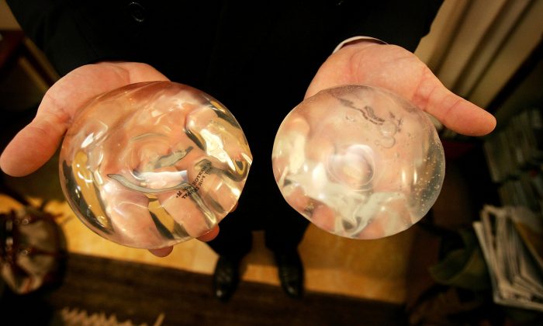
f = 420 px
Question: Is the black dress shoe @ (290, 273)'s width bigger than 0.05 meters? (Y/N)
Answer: Y

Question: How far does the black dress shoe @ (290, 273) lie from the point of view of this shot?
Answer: 1.77 meters

